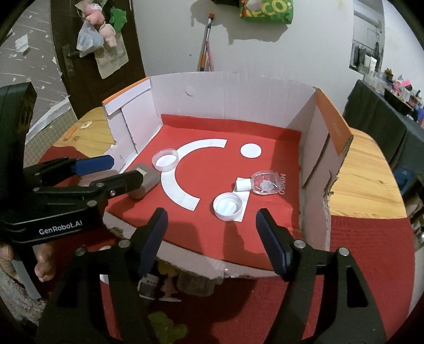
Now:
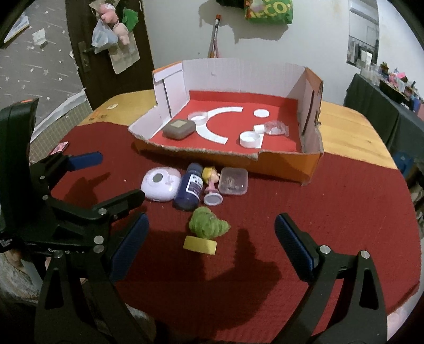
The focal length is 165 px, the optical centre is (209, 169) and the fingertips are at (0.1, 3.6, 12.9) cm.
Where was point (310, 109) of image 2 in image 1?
[319, 158]
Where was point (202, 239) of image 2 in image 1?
out of view
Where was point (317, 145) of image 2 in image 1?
[323, 234]
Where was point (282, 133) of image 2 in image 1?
[275, 191]
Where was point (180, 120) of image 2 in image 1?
[140, 168]
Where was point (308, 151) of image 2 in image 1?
[309, 230]
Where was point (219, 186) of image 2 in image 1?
[177, 284]
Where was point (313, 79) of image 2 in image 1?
[328, 112]
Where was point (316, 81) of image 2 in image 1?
[337, 125]
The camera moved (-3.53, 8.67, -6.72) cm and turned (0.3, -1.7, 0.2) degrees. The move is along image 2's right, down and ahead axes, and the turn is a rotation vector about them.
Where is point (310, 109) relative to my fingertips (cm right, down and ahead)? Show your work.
Match in image 1: (319, 158)
Lens distortion: too large to triangulate
Estimated depth ≈ 21.6 cm
Right of the camera ≈ 16.1 cm
Down from the camera ≈ -9.7 cm
Offset = (right, down, depth) - fingertips = (16.1, -9.7, 21.6) - (0.1, 3.6, 12.9) = (16.0, -13.3, 8.7) cm
Between the fingers? no
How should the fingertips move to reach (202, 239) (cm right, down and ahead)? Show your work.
Match in image 1: out of view, so can't triangulate
Estimated depth ≈ 13.2 cm
Right of the camera ≈ -0.6 cm
Down from the camera ≈ 6.0 cm
Offset = (right, down, depth) - fingertips = (-0.6, 6.0, 13.2) - (0.1, 3.6, 12.9) = (-0.7, 2.4, 0.3) cm
Between the fingers? no
